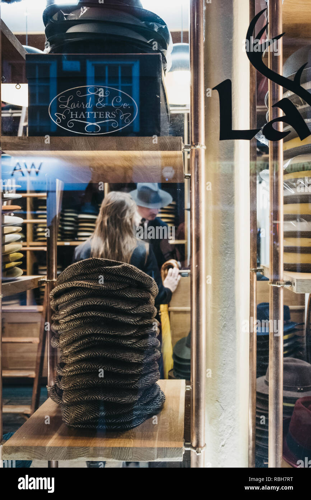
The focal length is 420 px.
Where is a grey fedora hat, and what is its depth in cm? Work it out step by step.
Position in the image: (151, 196)
Edge pixels: (130, 191), (172, 200)
Size in the image = sqrt((172 - 130)**2 + (200 - 191)**2) = 43 px
Actual size ~ 28.1 cm
Distance from the camera = focal length * actual size / size in the image = 420 * 28.1 / 43 = 274.5 cm
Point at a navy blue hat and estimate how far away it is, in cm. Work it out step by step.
Position in the image: (266, 318)
Edge pixels: (257, 316), (297, 323)
Size in the image = sqrt((297 - 257)**2 + (323 - 316)**2) = 41 px
Actual size ~ 25.3 cm
Distance from the camera = focal length * actual size / size in the image = 420 * 25.3 / 41 = 259.2 cm
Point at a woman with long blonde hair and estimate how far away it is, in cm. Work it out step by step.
Position in the image: (125, 243)
Edge pixels: (100, 210), (171, 298)
Size in the image = sqrt((171 - 100)**2 + (298 - 210)**2) = 113 px
Actual size ~ 75.7 cm
Distance from the camera = focal length * actual size / size in the image = 420 * 75.7 / 113 = 281.4 cm
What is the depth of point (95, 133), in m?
2.42
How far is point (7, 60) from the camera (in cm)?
259.7
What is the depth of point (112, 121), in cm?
241.4
